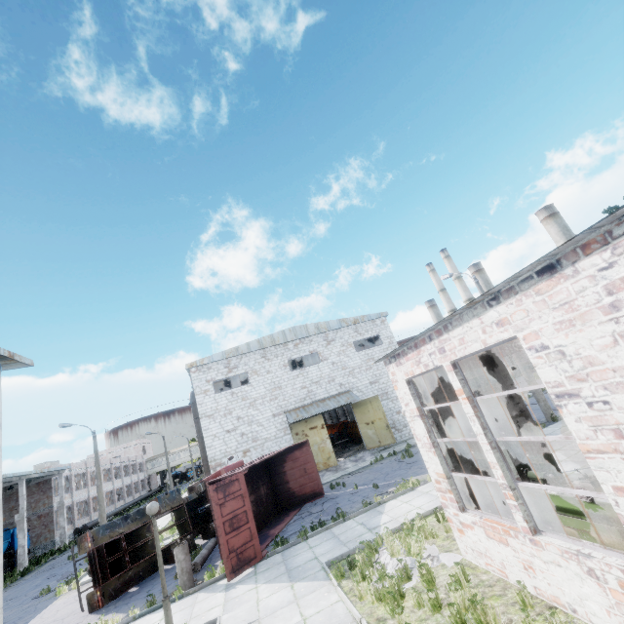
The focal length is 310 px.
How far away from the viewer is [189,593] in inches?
425

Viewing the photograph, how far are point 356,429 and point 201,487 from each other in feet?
59.6

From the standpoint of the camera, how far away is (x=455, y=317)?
5891 millimetres

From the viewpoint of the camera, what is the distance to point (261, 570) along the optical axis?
421 inches

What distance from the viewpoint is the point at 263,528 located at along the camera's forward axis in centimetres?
1499

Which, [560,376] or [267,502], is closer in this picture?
[560,376]

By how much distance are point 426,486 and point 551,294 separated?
1217 cm

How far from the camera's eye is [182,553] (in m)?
11.5

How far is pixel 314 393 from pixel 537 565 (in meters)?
21.8

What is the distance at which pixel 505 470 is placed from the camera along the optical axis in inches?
225

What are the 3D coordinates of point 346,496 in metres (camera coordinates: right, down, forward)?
(1.77, 9.48, 16.00)

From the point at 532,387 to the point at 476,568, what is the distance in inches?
195

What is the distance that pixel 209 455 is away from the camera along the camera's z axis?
23438 millimetres

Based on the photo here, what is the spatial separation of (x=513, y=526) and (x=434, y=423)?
2417 mm

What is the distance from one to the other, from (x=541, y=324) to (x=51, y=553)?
4696 cm

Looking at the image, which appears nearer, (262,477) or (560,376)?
(560,376)

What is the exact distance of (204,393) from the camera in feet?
82.1

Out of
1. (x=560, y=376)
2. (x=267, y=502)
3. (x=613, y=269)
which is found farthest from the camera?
(x=267, y=502)

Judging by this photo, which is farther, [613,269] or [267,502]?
[267,502]

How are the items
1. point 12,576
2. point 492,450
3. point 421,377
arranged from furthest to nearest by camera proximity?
point 12,576 > point 421,377 > point 492,450

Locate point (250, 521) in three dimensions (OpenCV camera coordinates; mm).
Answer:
(-2327, 7860, 11727)

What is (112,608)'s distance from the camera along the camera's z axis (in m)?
12.0

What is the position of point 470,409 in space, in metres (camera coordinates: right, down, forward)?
(3.09, 1.89, 6.08)
